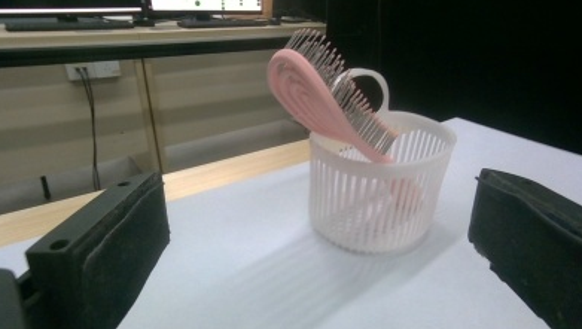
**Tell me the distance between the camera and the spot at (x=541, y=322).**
roughly 229mm

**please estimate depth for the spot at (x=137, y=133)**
roughly 1351mm

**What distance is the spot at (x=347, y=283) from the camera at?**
roughly 253mm

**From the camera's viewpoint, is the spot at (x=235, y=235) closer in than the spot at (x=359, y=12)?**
yes

